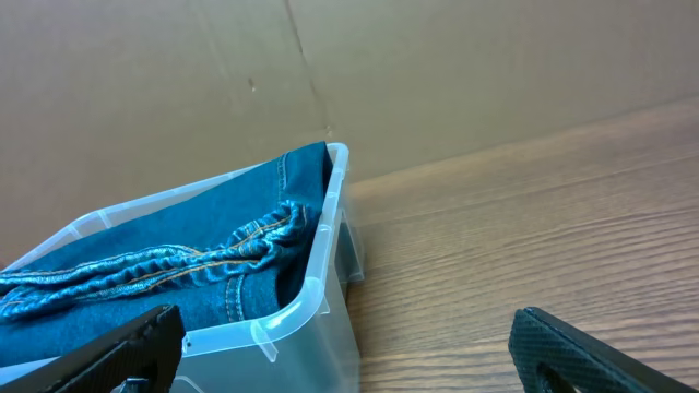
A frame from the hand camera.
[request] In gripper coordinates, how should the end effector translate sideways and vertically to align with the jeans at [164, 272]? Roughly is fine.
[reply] left 0.13 m, down 0.08 m
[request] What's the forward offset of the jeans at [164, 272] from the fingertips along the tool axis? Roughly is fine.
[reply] 0.13 m
